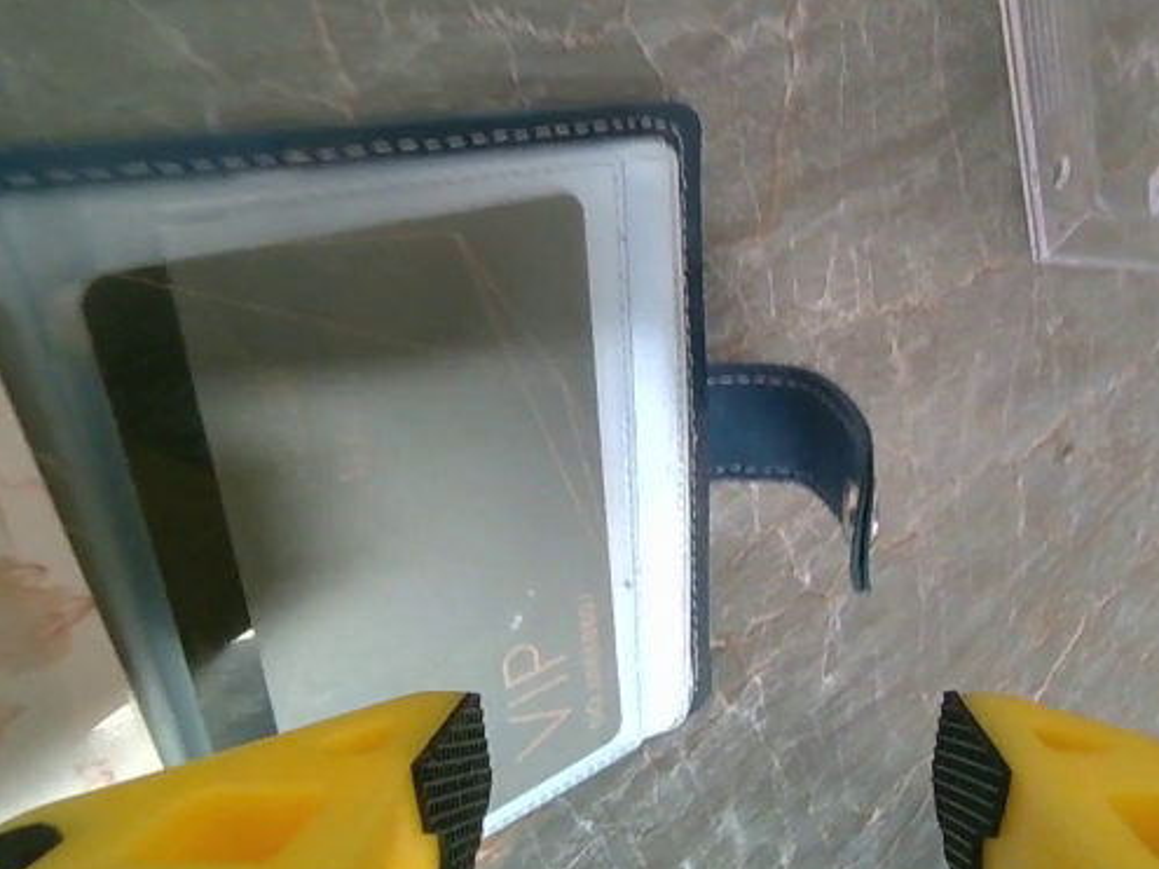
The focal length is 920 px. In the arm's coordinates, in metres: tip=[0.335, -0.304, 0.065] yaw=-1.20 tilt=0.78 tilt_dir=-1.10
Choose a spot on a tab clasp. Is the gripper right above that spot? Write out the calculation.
Tab clasp: at (792, 443)
Where the gripper would land: (492, 577)
Error right in the picture ≈ 0.064 m
Error up in the picture ≈ -0.002 m
Picture right, in the arm's axes = (cos(yaw), sin(yaw)) = (cos(-1.20), sin(-1.20)) = (0.362, -0.932)
Picture up, in the arm's axes = (-sin(yaw), cos(yaw)) = (0.932, 0.362)
Move = error right × picture right + error up × picture up = 0.064 × (0.362, -0.932) + (-0.002) × (0.932, 0.362) = (0.021, -0.060) m
New position = tip + move = (0.335, -0.304) + (0.021, -0.060) = (0.356, -0.364) m
Distance to move = √(0.021² + (-0.060)²) = 0.064 m
Lined up (within 0.02 m)? 0.064 ≥ 0.02, so no
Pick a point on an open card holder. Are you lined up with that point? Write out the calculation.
Open card holder: at (654, 298)
Where the gripper would land: (492, 577)
Error right in the picture ≈ 0.030 m
Error up in the picture ≈ 0.032 m
Picture right, in the arm's axes = (cos(yaw), sin(yaw)) = (cos(-1.20), sin(-1.20)) = (0.362, -0.932)
Picture up, in the arm's axes = (-sin(yaw), cos(yaw)) = (0.932, 0.362)
Move = error right × picture right + error up × picture up = 0.030 × (0.362, -0.932) + 0.032 × (0.932, 0.362) = (0.041, -0.016) m
New position = tip + move = (0.335, -0.304) + (0.041, -0.016) = (0.376, -0.320) m
Distance to move = √(0.041² + (-0.016)²) = 0.044 m
Lined up (within 0.02 m)? 0.044 ≥ 0.02, so no
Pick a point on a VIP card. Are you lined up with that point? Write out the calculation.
VIP card: at (406, 462)
Where the gripper would land: (492, 577)
Error right in the picture ≈ -0.009 m
Error up in the picture ≈ 0.021 m
Picture right, in the arm's axes = (cos(yaw), sin(yaw)) = (cos(-1.20), sin(-1.20)) = (0.362, -0.932)
Picture up, in the arm's axes = (-sin(yaw), cos(yaw)) = (0.932, 0.362)
Move = error right × picture right + error up × picture up = -0.009 × (0.362, -0.932) + 0.021 × (0.932, 0.362) = (0.016, 0.016) m
New position = tip + move = (0.335, -0.304) + (0.016, 0.016) = (0.351, -0.288) m
Distance to move = √(0.016² + 0.016²) = 0.023 m
Lined up (within 0.02 m)? 0.023 ≥ 0.02, so no
